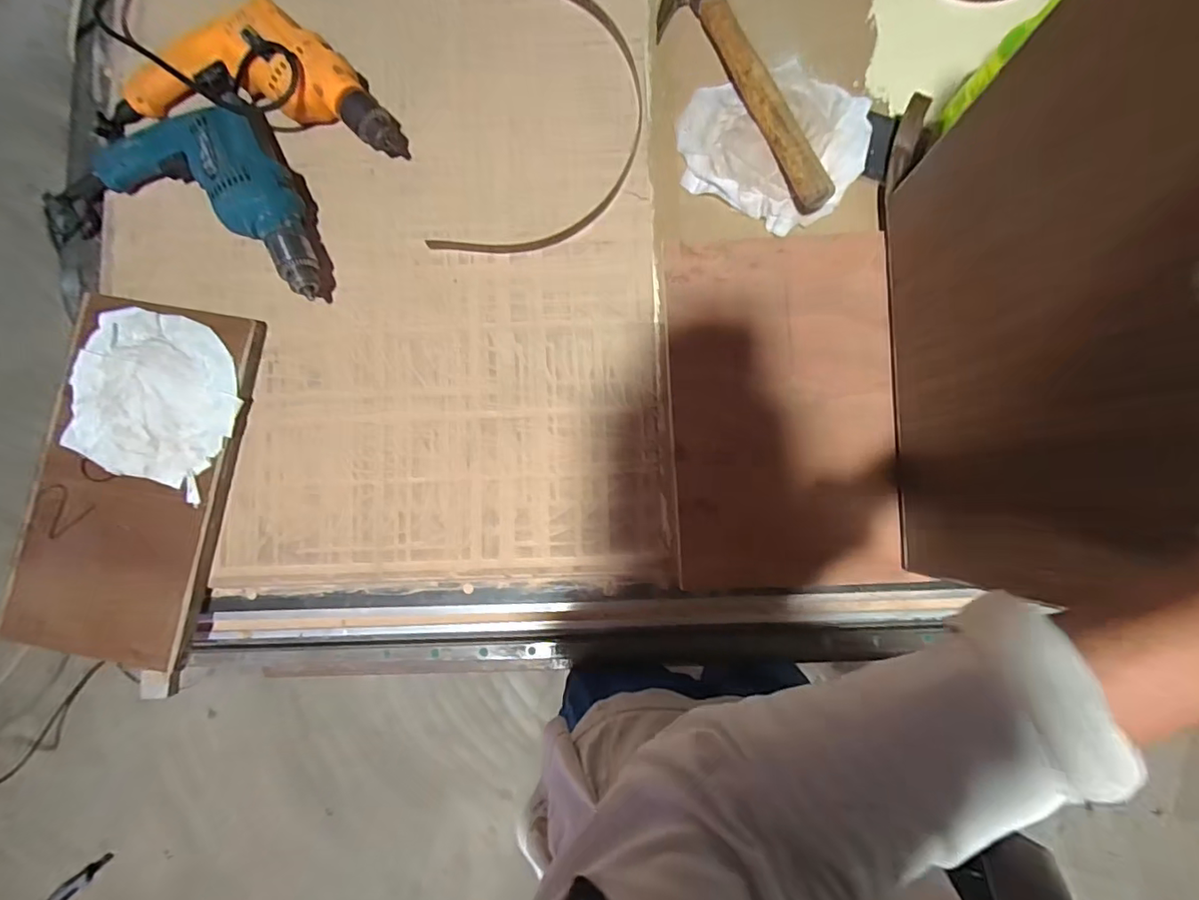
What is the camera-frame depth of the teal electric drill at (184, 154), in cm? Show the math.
Edges: (44, 198), (322, 261)
Actual span across the view ≈ 30.9 cm
Span in pixels = √((322 - 44)² + (261 - 198)²) = 285 px
Focal length ≈ 550 px
Distance = focal length · actual span / span in pixels = 550 · 30.9 / 285 = 59.6 cm
